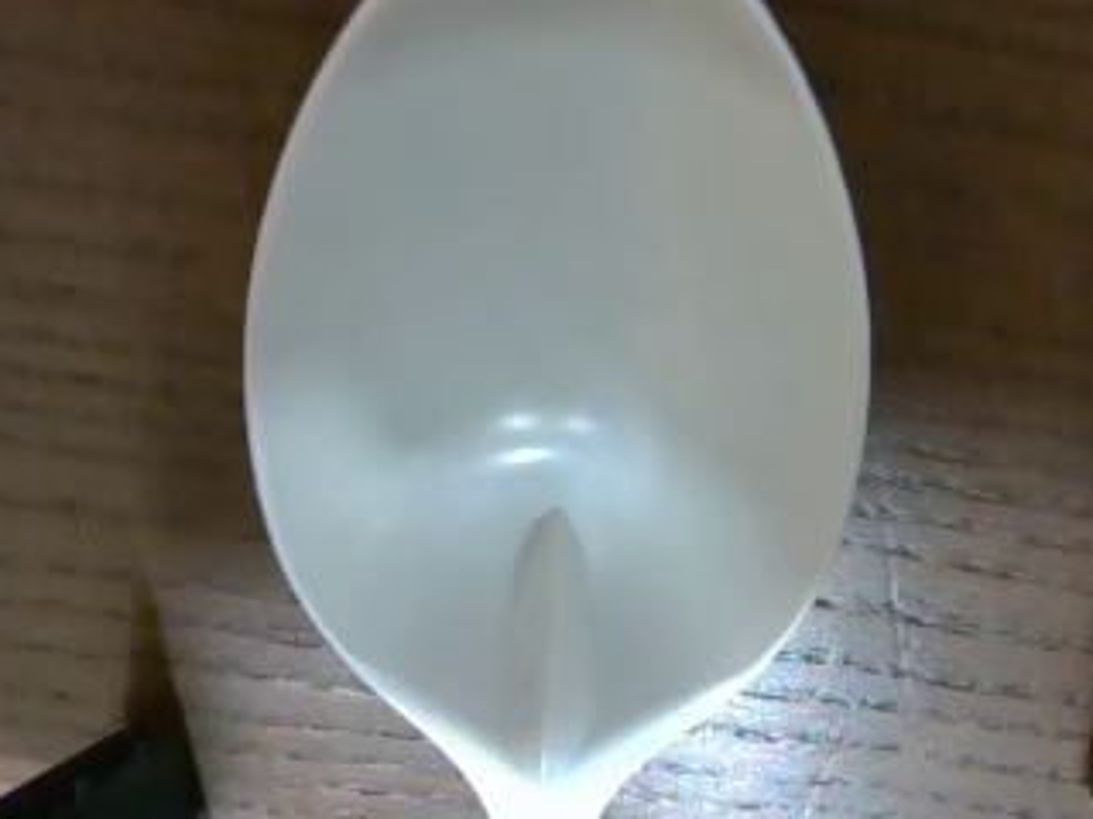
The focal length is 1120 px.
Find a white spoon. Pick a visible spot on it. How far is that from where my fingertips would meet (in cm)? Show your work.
Where the fingertips would meet: pixel (621, 789), depth ~ 9.5 cm
White spoon: pixel (560, 327), depth ~ 7.1 cm
Ahead = object depth - fingertip depth = 7.1 - 9.5 = -2.4 cm
Right of the fingertips ~ -0.4 cm
Down from the fingertips ~ -3.8 cm
Distance = sqrt(ahead**2 + right**2 + down**2) = sqrt((-2.4)**2 + (-0.4)**2 + (-3.8)**2) = 4.5 cm
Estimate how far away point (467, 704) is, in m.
0.08
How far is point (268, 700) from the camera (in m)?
0.09
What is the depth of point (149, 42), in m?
0.07
